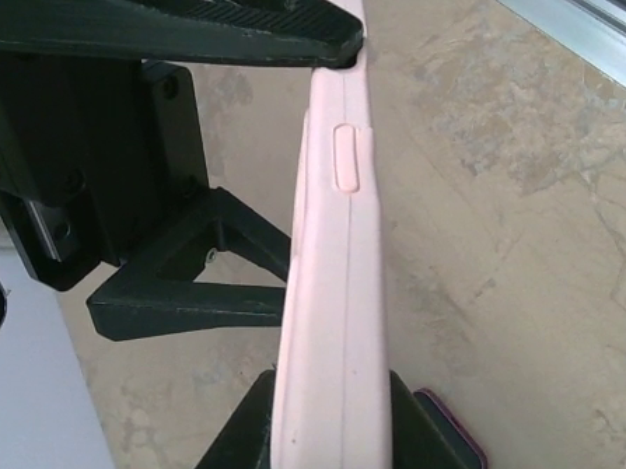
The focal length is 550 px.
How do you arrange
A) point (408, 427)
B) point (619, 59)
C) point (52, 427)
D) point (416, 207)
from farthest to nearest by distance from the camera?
point (52, 427) > point (416, 207) > point (619, 59) > point (408, 427)

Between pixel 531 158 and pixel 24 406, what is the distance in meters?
0.695

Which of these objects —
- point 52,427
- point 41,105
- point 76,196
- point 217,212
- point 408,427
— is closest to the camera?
point 408,427

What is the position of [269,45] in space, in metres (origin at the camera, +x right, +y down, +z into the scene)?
(-0.009, -0.038, 0.108)

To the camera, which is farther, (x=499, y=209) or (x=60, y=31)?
(x=499, y=209)

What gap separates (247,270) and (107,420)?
1.173 feet

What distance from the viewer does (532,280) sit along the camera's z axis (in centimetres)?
35.0

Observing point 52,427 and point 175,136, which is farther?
point 52,427

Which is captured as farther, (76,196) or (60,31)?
(76,196)

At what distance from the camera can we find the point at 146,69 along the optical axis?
17.3cm

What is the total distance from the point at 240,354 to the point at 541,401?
30.0 cm

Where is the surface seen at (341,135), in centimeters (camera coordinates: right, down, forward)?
(0.5, -1.8, 9.6)

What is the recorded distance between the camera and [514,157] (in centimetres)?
35.9

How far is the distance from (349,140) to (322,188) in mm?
13

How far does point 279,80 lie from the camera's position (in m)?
0.522

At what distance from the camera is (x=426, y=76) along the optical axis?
408 millimetres

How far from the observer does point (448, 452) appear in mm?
67

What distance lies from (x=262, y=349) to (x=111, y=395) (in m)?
0.320

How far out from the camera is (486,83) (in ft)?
1.226

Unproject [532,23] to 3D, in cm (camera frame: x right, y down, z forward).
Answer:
(14.6, -14.0, 35.3)

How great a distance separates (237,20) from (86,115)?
0.068m

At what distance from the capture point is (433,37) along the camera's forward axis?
15.91 inches

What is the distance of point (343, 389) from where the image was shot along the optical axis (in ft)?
0.217
